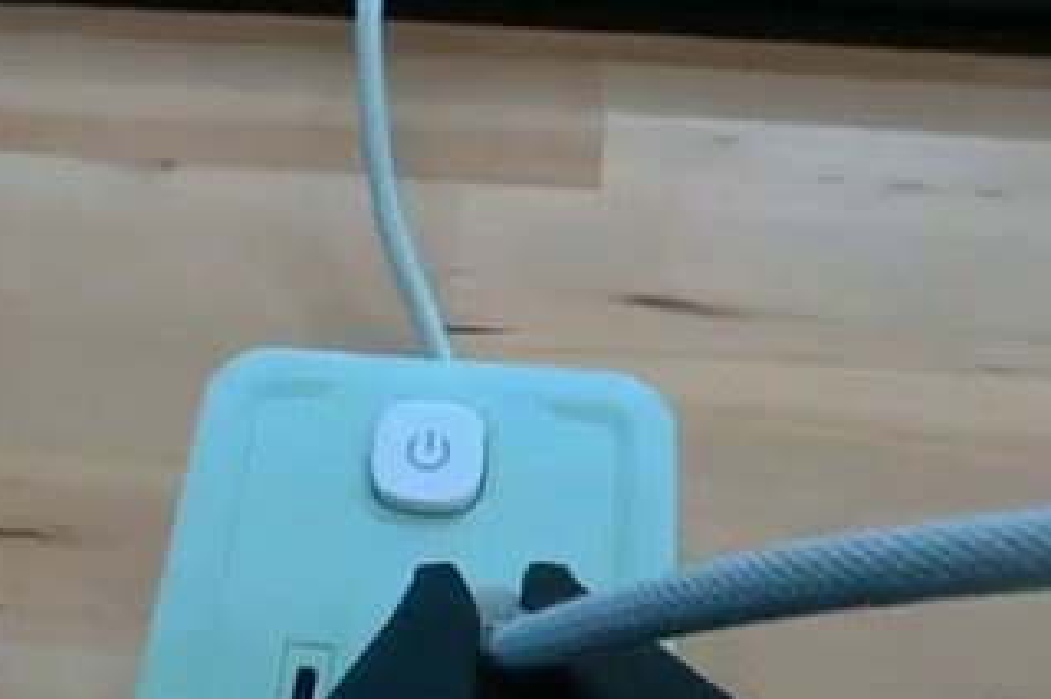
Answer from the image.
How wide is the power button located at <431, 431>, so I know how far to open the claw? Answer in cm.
Around 1.5 centimeters across.
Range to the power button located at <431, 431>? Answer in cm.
Close to 14.2 centimeters.
